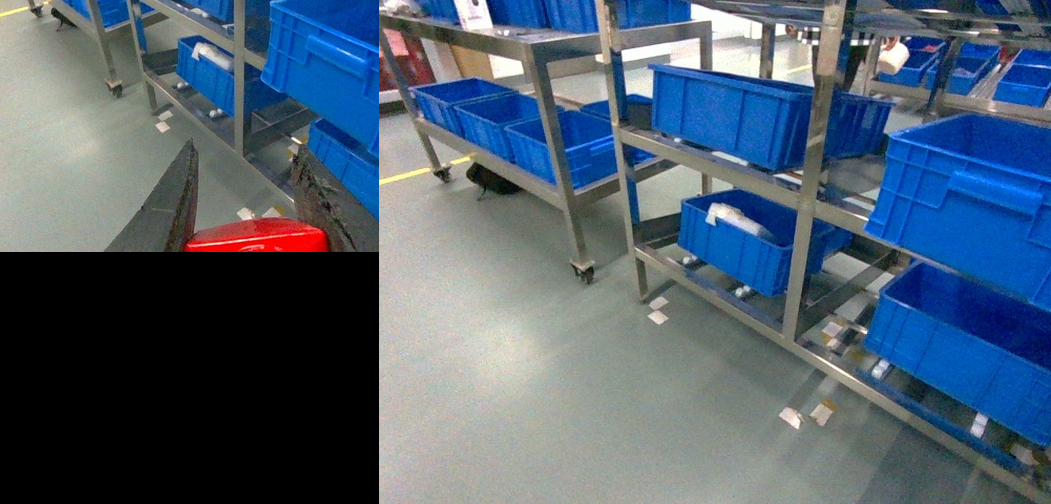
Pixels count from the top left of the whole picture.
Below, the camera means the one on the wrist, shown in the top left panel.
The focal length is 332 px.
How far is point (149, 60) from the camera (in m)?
1.49
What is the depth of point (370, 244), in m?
0.06
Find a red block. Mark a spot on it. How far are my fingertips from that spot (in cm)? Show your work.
Where the fingertips would meet: at (243, 153), depth ≈ 10.1 cm
Red block: at (259, 246), depth ≈ 7.3 cm
Ahead = object depth − fingertip depth = 7.3 − 10.1 = -2.8 cm
Right of the fingertips ≈ 0.1 cm
Down from the fingertips ≈ 1.5 cm
Total distance = √(ahead² + right² + down²) = √((-2.8)² + 0.1² + 1.5²) = 3.2 cm
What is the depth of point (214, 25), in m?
0.95
